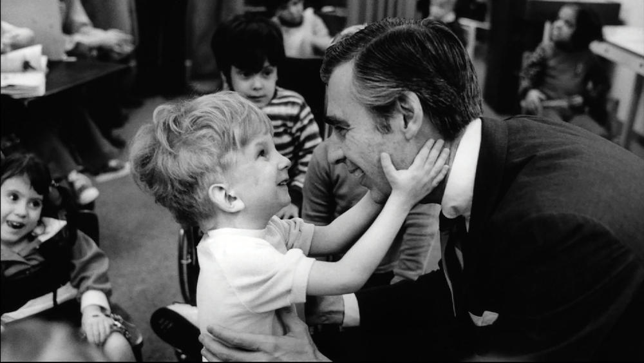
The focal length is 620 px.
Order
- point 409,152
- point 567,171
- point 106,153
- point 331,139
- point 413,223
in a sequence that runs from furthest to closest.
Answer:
point 106,153 > point 413,223 > point 331,139 > point 409,152 > point 567,171

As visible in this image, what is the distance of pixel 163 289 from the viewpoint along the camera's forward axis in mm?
2500

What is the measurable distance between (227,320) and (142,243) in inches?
71.9

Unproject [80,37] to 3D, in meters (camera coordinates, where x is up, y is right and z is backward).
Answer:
(0.61, -1.03, -2.63)

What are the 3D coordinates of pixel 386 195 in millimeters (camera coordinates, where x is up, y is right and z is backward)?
(-27, 128, -1236)

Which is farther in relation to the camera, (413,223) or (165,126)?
(413,223)

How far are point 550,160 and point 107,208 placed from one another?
2.55m

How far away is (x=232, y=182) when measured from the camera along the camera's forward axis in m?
1.14

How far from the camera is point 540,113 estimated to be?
147 inches

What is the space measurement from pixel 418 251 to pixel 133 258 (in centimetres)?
139

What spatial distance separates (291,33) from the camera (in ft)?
10.7

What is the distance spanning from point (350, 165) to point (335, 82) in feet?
0.58

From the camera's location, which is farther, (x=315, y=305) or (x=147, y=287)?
(x=147, y=287)

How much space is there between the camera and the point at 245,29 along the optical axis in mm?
2104

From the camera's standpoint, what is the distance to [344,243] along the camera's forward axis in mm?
1291

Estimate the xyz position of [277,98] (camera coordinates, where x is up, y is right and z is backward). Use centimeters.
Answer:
(28, -15, -214)

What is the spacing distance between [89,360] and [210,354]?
1.32ft

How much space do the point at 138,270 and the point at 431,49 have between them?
1877 mm

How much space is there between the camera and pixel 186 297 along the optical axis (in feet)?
6.28

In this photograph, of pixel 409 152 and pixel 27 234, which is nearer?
pixel 409 152

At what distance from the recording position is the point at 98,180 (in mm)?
3359

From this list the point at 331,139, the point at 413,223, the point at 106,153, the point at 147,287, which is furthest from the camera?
the point at 106,153

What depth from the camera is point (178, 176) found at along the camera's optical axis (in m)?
1.14
